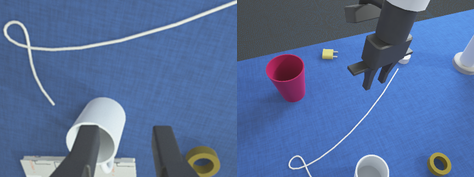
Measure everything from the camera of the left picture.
**in my own camera frame should I move up or down so I'm pointing straight at the roll of tape at <205, 168>**
down

**find the forward offset of the mug at <106, 120> from the fingertips along the gripper's axis**
14.8 cm

**How far left or right should I steer the arm to line up with the roll of tape at <205, 168>?**
right 12.9 cm

**How far in front of the end effector tip, along its axis, is the roll of tape at <205, 168>?**
18.0 cm

**Do we move right or left to line up with the mug at <106, 120>?**
left

